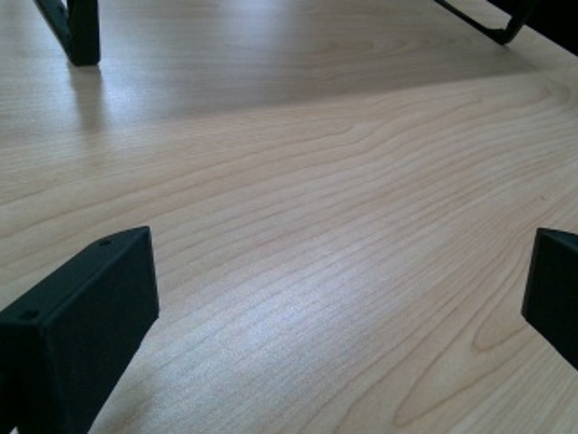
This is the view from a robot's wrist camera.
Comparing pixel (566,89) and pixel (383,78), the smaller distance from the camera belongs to pixel (383,78).
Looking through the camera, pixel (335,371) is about 13.2 cm away.
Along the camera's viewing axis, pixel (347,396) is 12.7 cm out.
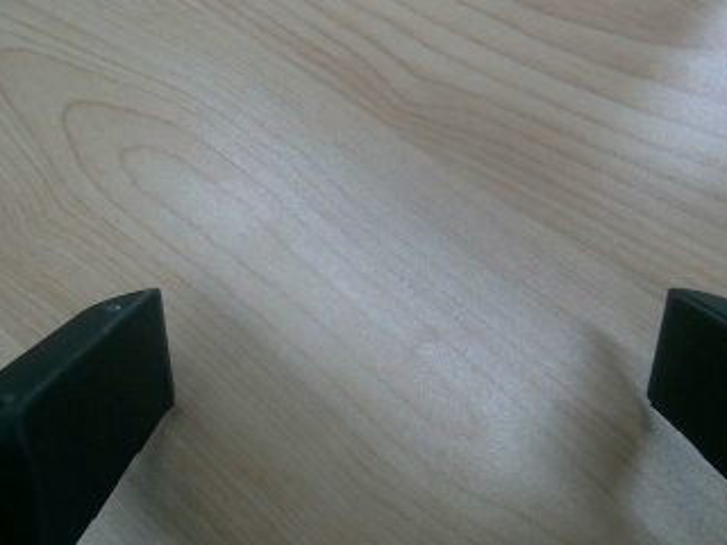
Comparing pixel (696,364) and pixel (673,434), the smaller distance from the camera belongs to pixel (696,364).
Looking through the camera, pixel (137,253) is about 13.4 cm away.
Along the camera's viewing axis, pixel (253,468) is 11.4 cm out.
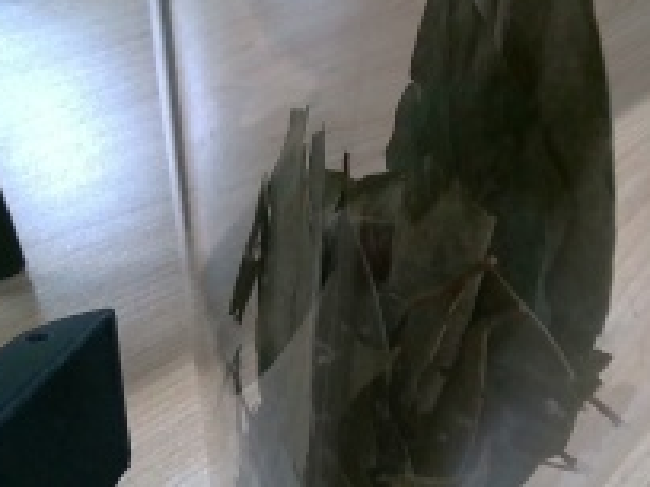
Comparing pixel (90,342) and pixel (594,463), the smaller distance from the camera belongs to pixel (90,342).
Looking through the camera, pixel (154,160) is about 23.0 cm away.
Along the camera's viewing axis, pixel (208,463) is 15.8 cm out.
